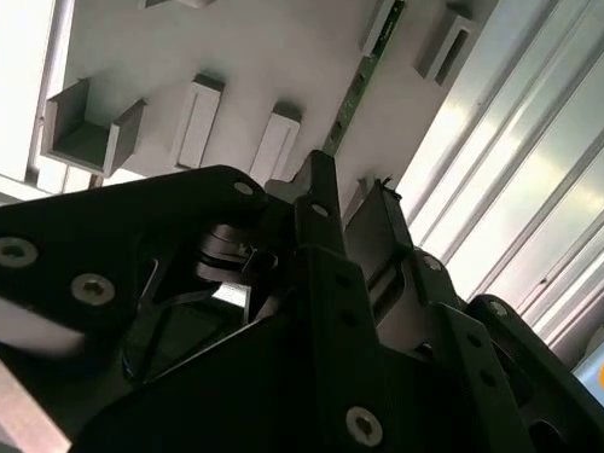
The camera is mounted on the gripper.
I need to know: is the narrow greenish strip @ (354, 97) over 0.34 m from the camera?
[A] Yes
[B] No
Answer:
B
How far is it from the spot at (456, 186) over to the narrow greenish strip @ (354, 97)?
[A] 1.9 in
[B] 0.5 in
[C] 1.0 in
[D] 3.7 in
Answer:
D
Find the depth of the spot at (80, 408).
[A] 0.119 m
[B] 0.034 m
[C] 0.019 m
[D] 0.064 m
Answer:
D
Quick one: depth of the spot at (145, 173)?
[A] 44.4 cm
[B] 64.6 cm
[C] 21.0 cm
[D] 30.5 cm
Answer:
D
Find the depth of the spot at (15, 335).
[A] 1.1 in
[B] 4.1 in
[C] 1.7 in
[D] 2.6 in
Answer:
D
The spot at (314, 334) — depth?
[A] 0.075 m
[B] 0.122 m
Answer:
A
